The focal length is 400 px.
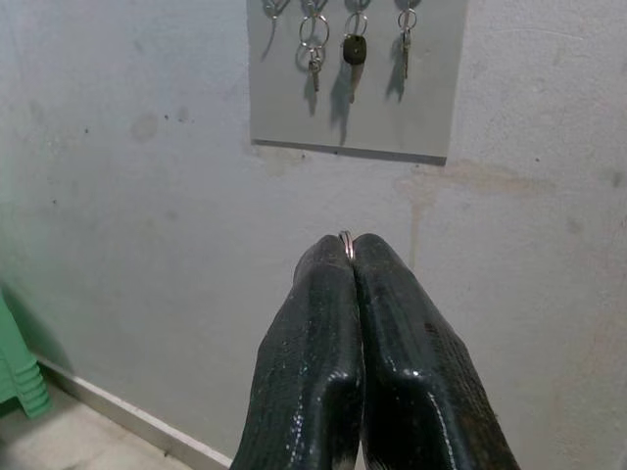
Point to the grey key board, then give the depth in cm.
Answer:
(359, 79), 48.5 cm

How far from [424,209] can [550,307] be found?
18.5 cm

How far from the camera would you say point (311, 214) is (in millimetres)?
590

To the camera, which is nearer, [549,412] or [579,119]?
[579,119]

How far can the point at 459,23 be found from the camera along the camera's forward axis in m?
0.420

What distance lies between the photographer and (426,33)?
0.435m

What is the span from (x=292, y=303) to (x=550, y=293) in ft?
1.594

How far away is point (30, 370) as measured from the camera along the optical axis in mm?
1036

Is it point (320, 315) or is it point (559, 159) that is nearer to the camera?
point (320, 315)

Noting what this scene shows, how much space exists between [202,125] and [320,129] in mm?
219

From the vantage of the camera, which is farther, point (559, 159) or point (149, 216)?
point (149, 216)

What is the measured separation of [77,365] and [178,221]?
65.3 centimetres

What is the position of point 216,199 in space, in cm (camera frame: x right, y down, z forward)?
(-16.9, -4.9, 67.3)

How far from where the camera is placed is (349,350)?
0.060 m

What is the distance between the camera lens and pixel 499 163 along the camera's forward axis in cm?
44.7

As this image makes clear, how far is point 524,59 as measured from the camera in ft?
1.330

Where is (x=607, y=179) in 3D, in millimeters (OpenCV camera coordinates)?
(296, -49, 405)

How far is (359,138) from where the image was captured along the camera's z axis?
51.2cm
